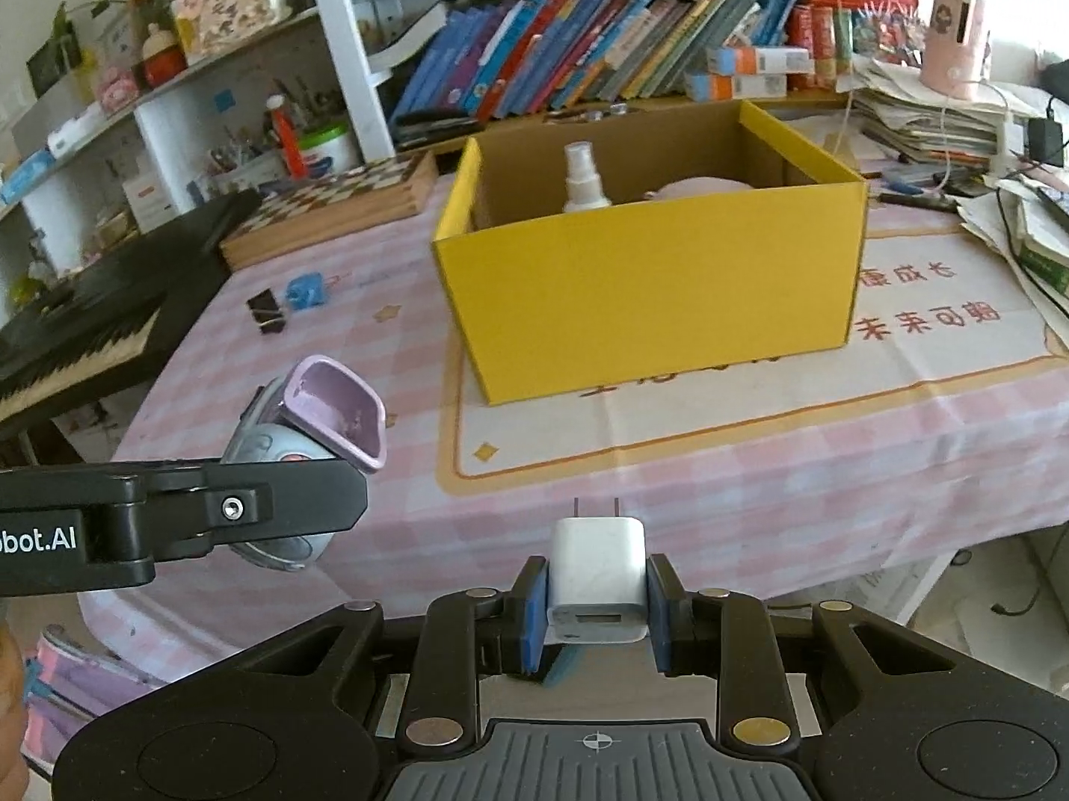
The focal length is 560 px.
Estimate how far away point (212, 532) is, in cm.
8.5
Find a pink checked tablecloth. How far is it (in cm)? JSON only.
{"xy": [673, 486], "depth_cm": 29.0}
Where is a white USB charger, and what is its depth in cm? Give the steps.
Pixel: (598, 579)
Edge pixels: (598, 516), (598, 644)
Size in the image = 644 - 516 = 128 px
Physical size ~ 3.2 cm
Distance = focal length * physical size / size in the image = 560 * 3.2 / 128 = 14.0 cm
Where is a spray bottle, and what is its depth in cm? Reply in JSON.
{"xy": [582, 178], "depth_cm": 34.9}
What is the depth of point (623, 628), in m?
0.129
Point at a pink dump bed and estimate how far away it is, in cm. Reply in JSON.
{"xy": [339, 410], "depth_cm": 14.5}
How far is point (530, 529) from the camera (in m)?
0.301
